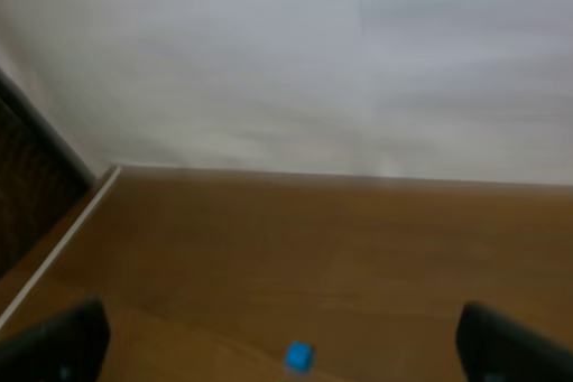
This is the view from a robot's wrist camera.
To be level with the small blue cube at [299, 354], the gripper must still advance 26.8 cm.
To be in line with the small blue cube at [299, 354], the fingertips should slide 2.2 cm to the right.
